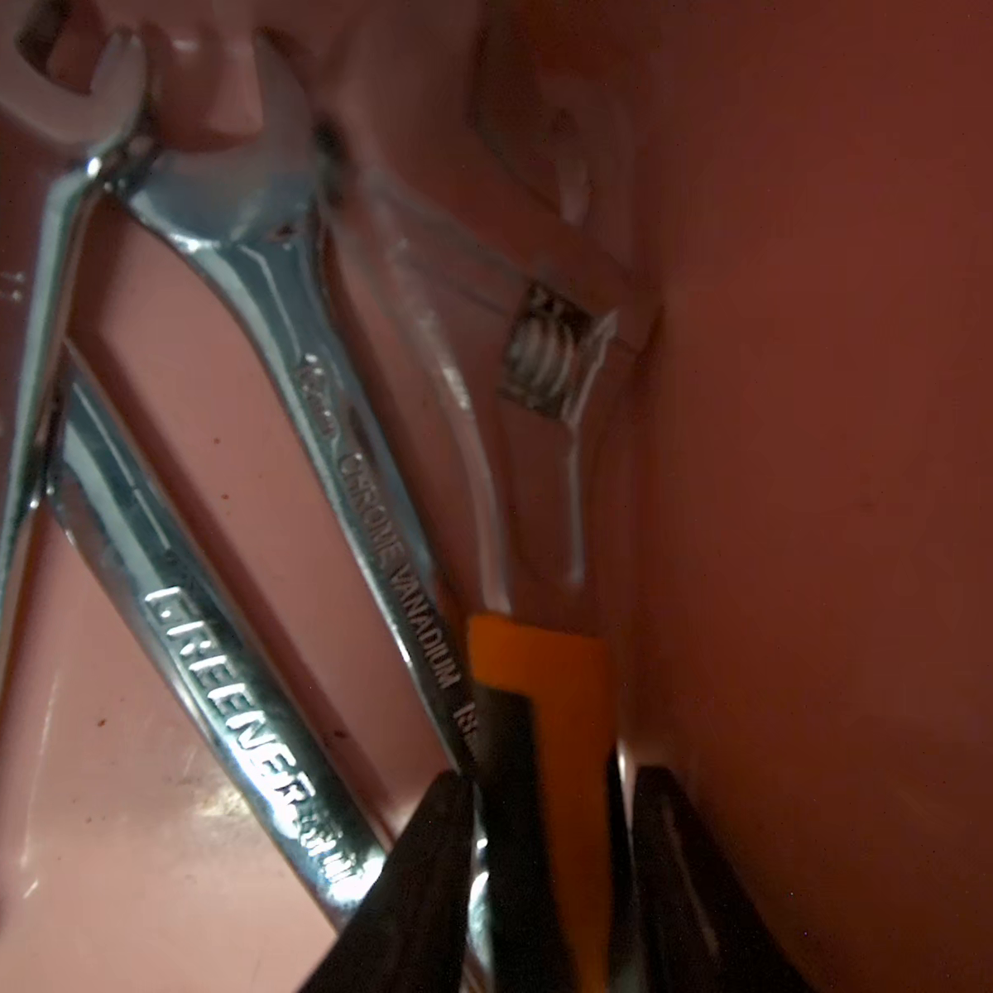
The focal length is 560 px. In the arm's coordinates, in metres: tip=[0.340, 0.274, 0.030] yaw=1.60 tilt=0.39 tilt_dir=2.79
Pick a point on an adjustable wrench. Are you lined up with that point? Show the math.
Adjustable wrench: at (540, 688)
Going straight down, the gripper lands at: (548, 805)
Gap right in the picture ≈ -0.003 m
Gap up in the picture ≈ 0.026 m
Picture right, in the arm's axes = (cos(yaw), sin(yaw)) = (cos(1.60), sin(1.60)) = (-0.029, 1.000)
Picture up, in the arm's axes = (-sin(yaw), cos(yaw)) = (-1.000, -0.029)
Move = gap right × picture right + gap up × picture up = -0.003 × (-0.029, 1.000) + 0.026 × (-1.000, -0.029) = (-0.026, -0.004) m
Goal = tip + move = (0.340, 0.274) + (-0.026, -0.004) = (0.314, 0.270) m
Length of the move = √((-0.026)² + (-0.004)²) = 0.026 m
Lined up (within 0.02 m)? 0.026 ≥ 0.02, so no
